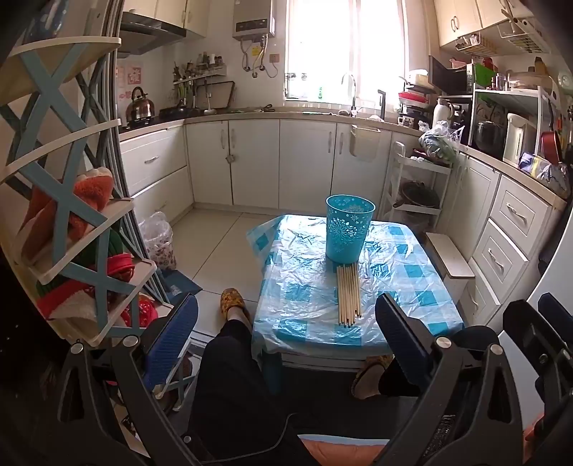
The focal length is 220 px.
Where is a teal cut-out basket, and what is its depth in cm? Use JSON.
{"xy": [349, 214], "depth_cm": 50.9}
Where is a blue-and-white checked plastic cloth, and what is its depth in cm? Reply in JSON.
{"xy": [297, 311], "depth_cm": 44.9}
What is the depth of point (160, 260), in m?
1.04
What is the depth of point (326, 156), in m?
1.39
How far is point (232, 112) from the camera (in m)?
1.54
